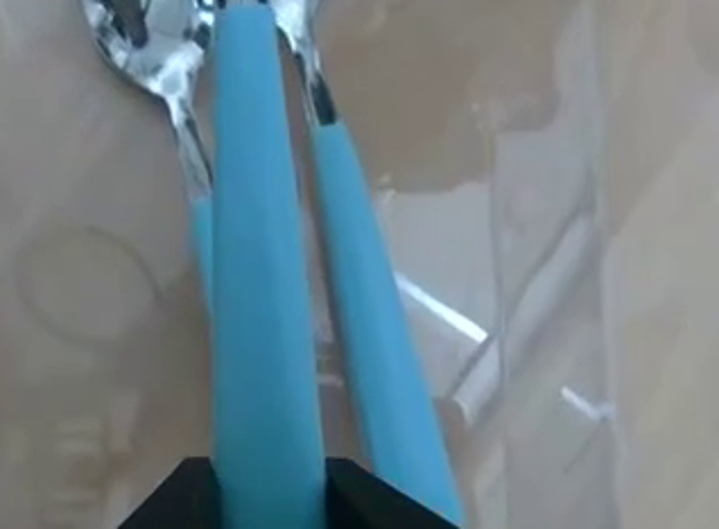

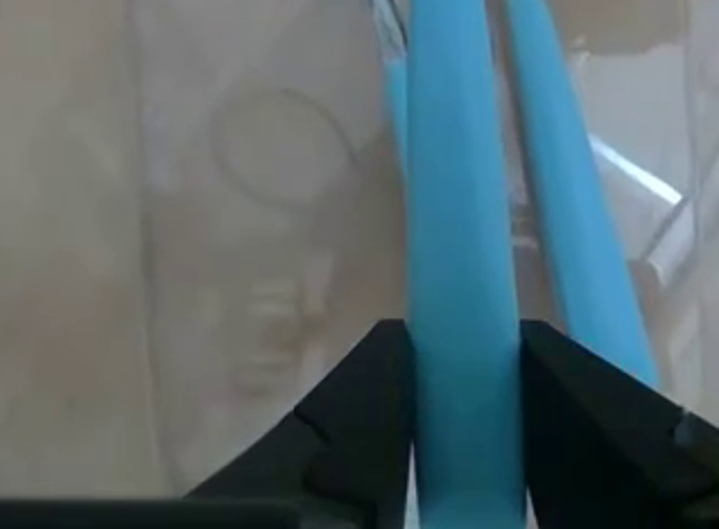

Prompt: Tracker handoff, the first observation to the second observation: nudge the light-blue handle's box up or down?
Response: Up.

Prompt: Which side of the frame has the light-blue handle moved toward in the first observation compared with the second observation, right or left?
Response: Left.

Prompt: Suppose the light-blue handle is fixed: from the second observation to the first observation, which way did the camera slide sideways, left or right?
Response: Right.

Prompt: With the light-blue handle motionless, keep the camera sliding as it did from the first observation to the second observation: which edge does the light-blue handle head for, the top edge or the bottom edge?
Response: The top edge.

